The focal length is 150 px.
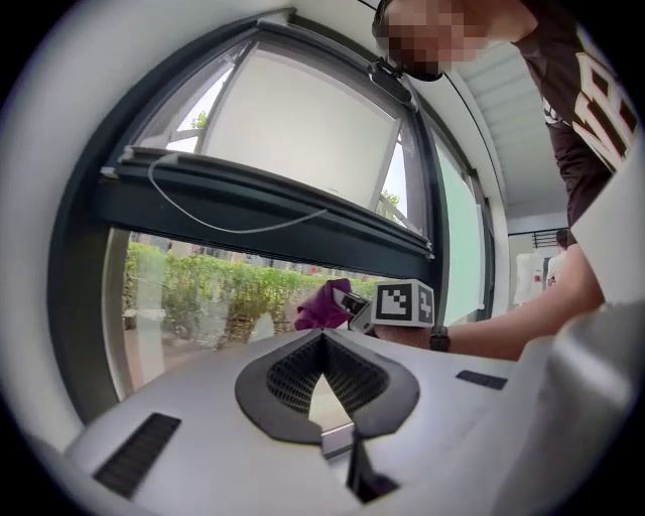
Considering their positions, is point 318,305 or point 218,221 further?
point 318,305

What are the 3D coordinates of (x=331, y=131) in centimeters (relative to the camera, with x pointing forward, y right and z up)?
(53.4, 3.8, 52.1)

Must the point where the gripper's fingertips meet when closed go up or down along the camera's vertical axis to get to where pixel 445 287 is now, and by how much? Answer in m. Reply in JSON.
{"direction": "down", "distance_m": 0.053}

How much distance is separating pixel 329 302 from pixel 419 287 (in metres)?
0.20

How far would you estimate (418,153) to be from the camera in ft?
1.64

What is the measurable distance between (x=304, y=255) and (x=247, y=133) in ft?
1.76

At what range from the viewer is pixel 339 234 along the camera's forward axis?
0.920 ft

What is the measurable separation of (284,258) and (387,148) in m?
0.78

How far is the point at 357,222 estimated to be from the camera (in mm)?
282

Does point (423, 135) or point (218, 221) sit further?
point (423, 135)

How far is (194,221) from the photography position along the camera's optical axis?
0.580 feet

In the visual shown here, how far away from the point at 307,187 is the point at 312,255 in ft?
0.38

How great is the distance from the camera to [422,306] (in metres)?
0.18

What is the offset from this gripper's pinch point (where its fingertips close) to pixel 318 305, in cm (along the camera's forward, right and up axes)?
(22.6, -1.5, -6.1)

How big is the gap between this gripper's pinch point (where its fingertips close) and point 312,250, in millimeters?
164

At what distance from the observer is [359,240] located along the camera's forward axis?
11.92 inches

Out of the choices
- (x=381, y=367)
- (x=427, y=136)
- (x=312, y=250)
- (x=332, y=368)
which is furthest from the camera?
(x=427, y=136)

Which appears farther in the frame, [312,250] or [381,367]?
[312,250]

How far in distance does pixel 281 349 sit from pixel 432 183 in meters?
0.66

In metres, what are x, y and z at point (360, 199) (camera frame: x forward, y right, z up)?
(0.669, 0.177, 0.262)

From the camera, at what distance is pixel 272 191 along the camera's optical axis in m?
0.21

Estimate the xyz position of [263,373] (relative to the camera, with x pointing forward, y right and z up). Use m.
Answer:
(0.054, -0.025, -0.051)

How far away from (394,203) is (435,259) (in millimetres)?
319

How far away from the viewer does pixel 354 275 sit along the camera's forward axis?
39.7cm

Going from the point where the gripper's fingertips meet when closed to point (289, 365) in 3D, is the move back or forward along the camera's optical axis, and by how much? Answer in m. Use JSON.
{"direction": "back", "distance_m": 0.040}

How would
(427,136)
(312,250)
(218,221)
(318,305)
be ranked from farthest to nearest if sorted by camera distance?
1. (427,136)
2. (318,305)
3. (312,250)
4. (218,221)

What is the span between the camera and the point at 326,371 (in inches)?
3.71
